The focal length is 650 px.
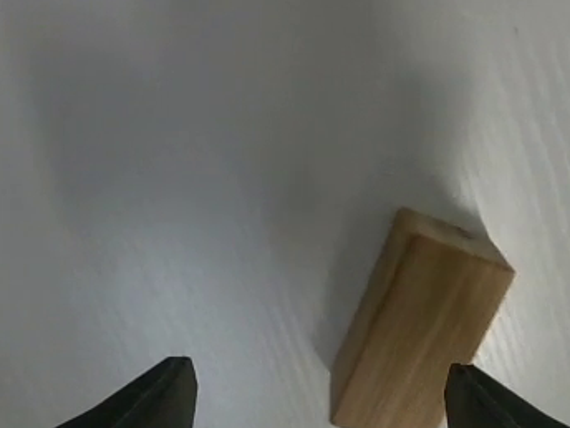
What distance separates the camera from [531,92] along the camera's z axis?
178 millimetres

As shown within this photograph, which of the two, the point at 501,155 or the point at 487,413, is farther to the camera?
the point at 501,155

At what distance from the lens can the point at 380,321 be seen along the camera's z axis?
0.167 m

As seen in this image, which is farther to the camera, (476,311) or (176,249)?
(176,249)

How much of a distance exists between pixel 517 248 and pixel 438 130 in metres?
0.043

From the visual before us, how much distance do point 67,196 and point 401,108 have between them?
0.099m

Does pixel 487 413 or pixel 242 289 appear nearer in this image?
pixel 487 413

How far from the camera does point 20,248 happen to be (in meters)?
0.200

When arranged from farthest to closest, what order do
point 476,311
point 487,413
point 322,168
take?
1. point 322,168
2. point 476,311
3. point 487,413

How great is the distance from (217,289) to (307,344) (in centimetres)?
3.3

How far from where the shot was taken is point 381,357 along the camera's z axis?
0.170 meters

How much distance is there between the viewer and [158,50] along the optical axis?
7.20 inches

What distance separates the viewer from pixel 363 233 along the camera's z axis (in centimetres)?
19.1

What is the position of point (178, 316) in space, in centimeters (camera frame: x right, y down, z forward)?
(-3.3, 3.2, 20.2)

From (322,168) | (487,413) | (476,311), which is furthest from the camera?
(322,168)

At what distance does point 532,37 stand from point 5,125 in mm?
147

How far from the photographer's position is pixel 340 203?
0.190 metres

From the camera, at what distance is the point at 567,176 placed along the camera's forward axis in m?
0.183

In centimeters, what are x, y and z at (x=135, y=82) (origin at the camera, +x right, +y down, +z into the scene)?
(-4.1, -3.5, 18.5)

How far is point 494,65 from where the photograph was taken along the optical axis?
177 millimetres

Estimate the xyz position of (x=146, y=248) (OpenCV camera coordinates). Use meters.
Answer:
(-0.041, 0.010, 0.197)

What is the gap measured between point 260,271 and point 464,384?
8.3 cm

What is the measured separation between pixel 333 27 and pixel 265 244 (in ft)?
0.207
